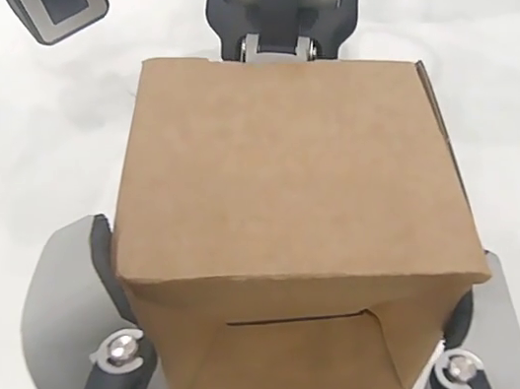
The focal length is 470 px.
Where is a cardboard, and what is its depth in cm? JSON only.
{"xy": [297, 246], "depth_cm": 9.9}
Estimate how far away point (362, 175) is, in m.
0.112
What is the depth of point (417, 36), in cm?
31.0
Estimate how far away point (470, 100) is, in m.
0.276
